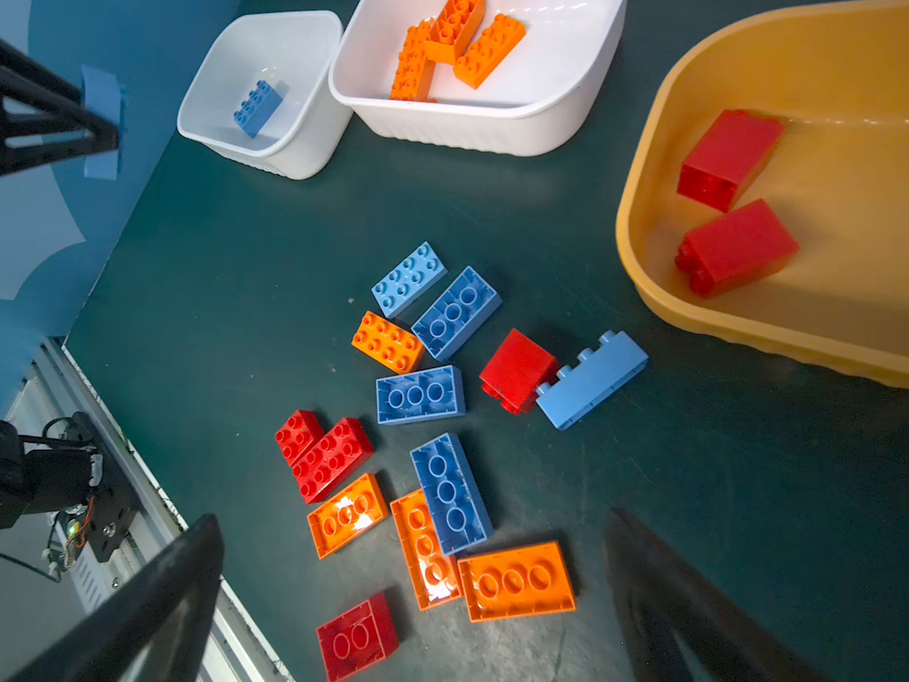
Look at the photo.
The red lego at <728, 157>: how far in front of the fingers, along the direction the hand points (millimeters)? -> Approx. 184 mm.
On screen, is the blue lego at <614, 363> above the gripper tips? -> Yes.
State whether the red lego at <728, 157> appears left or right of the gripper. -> Confirmed: right.
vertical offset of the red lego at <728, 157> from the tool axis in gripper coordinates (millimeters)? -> The TCP, moving up or down in the end effector's frame to center on the red lego at <728, 157>, needs to go 71 mm up.
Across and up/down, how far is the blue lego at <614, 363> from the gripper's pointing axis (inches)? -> Aligning the claw with the blue lego at <614, 363> in the tool frame takes 5.0 in to the right and 1.2 in down.
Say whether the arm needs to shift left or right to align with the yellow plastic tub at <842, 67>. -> Right, judging by the image.
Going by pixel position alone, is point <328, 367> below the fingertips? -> No.
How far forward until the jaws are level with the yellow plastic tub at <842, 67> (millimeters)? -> 186 mm more.
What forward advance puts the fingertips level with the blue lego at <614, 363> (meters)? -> 0.132 m.
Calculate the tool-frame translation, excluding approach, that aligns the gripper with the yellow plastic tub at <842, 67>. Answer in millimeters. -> Go 242 mm to the right and 114 mm up.
